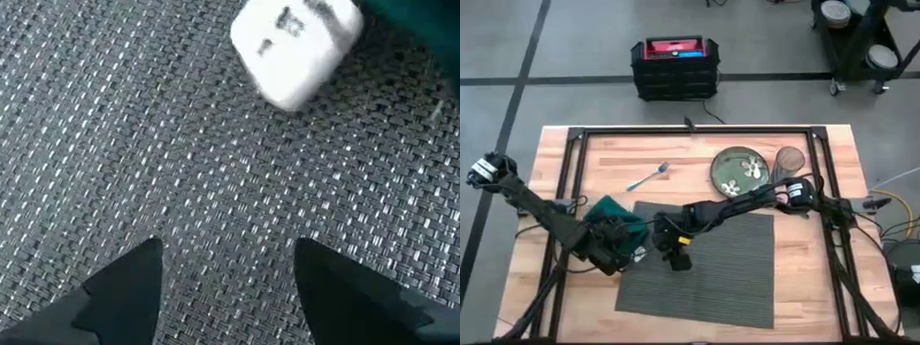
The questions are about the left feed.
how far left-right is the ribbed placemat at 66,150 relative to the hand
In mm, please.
left: 65mm
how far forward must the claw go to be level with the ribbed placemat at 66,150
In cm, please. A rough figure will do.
approx. 5cm
